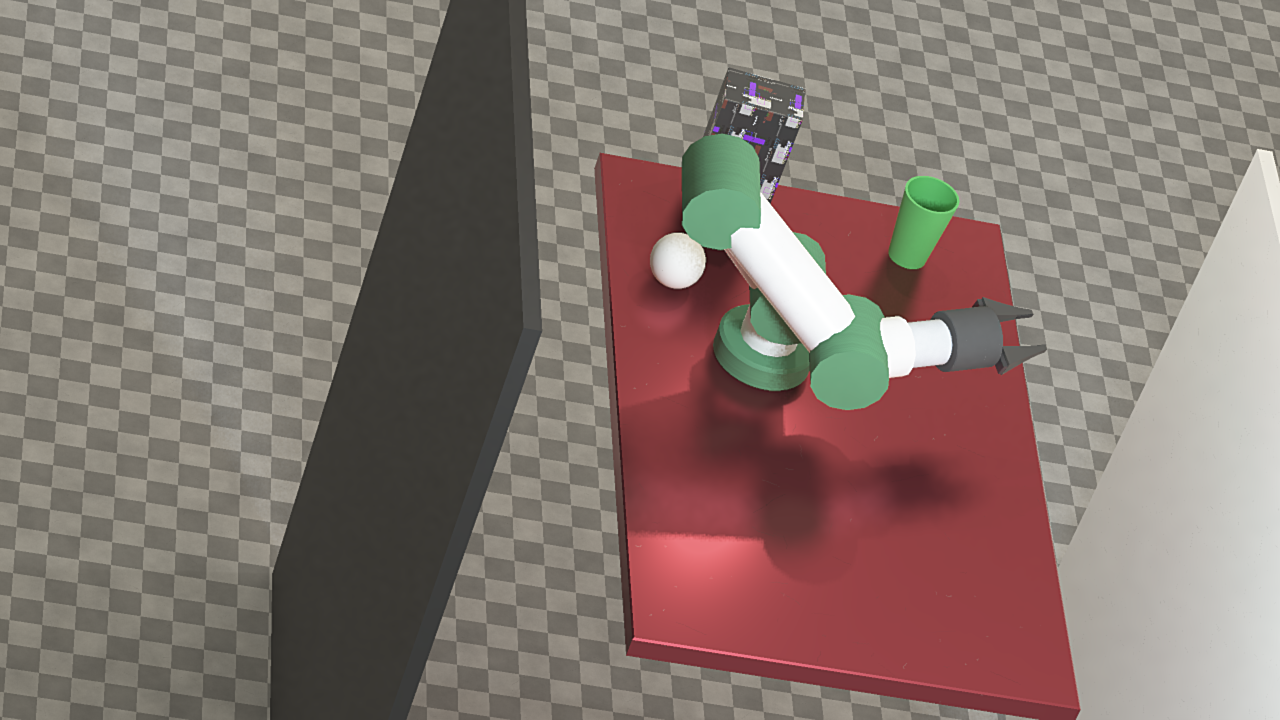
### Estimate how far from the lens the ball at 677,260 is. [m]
5.31m

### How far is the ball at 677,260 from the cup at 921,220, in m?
0.33m

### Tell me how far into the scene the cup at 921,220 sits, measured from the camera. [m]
5.44m

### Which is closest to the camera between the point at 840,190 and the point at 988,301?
The point at 988,301

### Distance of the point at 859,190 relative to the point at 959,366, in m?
1.77m

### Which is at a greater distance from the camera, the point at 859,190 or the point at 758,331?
The point at 859,190

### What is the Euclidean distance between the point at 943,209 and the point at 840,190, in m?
1.46m

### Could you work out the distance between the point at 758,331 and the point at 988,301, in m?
0.28m

